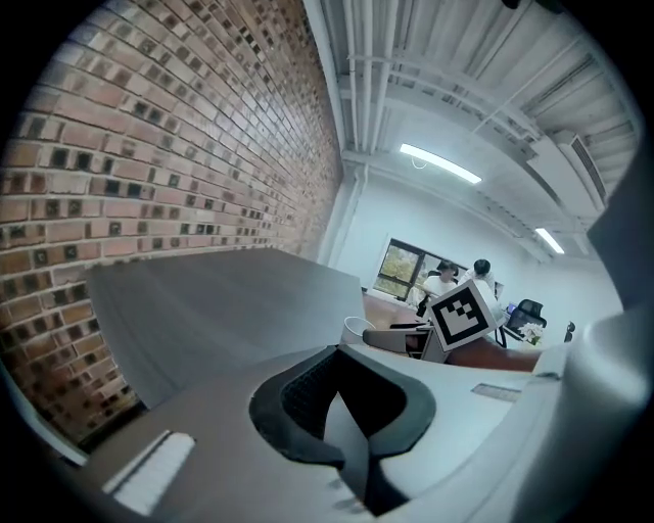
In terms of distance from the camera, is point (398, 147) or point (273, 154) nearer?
point (273, 154)

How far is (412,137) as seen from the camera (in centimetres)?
178.5

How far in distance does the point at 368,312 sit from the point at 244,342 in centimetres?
242.3

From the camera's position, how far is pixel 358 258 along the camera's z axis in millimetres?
3167

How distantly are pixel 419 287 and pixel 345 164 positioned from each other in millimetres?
3041

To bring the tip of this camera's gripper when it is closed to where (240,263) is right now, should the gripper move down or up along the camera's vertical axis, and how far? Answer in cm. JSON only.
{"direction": "up", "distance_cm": 5.4}

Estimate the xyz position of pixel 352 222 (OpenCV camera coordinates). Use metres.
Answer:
(0.427, -0.829, 3.031)

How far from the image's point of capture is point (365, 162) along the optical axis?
7.508ft

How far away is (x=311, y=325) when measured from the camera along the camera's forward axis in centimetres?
41.0

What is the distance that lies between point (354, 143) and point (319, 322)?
112.60 inches

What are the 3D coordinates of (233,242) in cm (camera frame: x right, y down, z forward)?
(-57.7, -12.3, 82.4)

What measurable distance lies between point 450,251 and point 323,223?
2828 millimetres

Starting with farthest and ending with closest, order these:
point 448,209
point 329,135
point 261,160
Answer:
point 448,209 → point 329,135 → point 261,160

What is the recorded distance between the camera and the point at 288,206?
1.345m

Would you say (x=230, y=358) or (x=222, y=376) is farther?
(x=230, y=358)

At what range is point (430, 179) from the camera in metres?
2.226

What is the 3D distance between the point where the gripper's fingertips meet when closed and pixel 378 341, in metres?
0.151

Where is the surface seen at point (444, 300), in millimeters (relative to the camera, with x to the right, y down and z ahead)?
(132, 44, 154)

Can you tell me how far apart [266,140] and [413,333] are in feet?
3.620

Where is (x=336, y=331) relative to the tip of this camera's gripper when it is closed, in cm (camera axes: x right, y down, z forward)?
(0.9, 14.2, 30.9)

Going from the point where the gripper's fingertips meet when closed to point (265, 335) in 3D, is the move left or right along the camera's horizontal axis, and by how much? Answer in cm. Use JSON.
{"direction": "left", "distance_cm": 15.5}

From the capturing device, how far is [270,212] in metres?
1.096

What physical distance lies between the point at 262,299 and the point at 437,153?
2984mm

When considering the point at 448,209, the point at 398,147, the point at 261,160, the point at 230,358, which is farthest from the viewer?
the point at 448,209

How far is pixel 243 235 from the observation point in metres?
0.896

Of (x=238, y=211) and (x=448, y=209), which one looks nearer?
(x=238, y=211)

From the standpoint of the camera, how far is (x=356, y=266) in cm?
319.6
